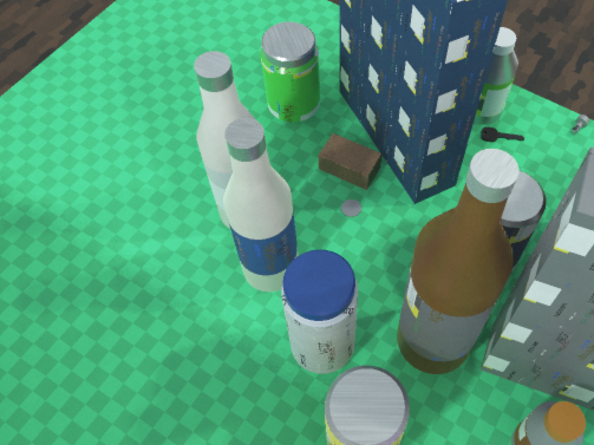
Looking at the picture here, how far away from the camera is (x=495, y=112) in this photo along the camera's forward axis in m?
0.766

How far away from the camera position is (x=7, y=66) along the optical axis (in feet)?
6.131

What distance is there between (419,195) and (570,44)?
1.368 metres

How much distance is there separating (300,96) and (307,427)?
0.365 metres

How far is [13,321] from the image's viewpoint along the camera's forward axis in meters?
0.691

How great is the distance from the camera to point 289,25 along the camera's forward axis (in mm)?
731

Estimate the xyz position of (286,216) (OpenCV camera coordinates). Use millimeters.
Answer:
(-9, -5, 583)

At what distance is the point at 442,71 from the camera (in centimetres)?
54.6

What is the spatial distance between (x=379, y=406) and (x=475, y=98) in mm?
298

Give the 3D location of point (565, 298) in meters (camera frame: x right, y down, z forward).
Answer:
(0.193, 0.055, 0.456)

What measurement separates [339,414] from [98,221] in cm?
37.9

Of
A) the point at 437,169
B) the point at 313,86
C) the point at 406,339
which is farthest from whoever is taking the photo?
the point at 313,86

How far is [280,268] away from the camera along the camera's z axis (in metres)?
0.650

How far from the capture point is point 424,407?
0.620 metres

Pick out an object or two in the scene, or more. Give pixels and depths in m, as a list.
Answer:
- box (417,41): 0.561 m
- key (495,135): 0.771 m
- jar (291,71): 0.720 m
- bottle (259,208): 0.558 m

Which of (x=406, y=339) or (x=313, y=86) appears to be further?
(x=313, y=86)

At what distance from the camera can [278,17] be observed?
89.3cm
